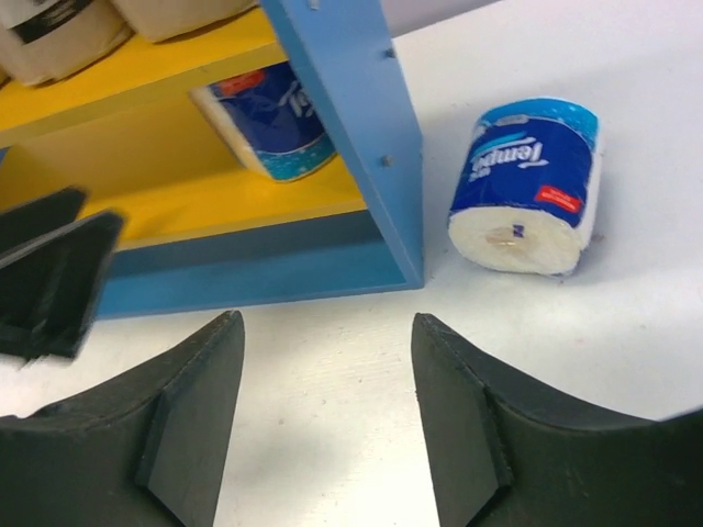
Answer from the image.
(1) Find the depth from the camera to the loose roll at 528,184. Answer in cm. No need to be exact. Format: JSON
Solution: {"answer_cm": 34}
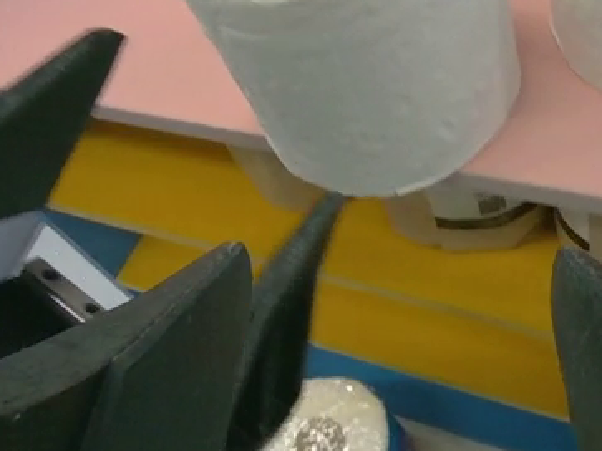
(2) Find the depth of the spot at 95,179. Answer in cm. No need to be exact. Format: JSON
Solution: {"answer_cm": 54}
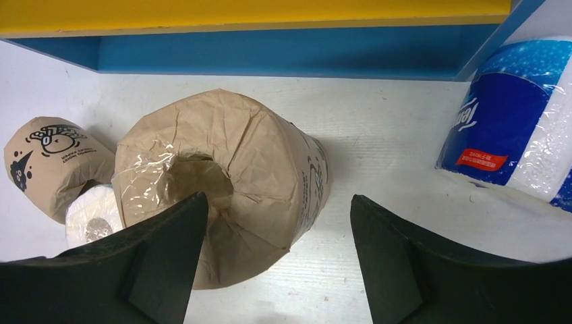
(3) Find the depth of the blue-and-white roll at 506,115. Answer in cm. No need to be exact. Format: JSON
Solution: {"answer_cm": 21}
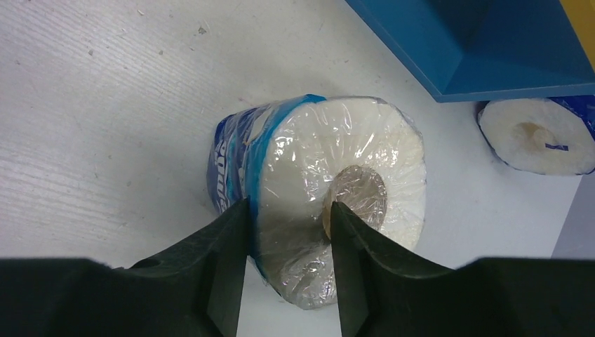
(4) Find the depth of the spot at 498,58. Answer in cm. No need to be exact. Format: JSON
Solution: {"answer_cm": 27}
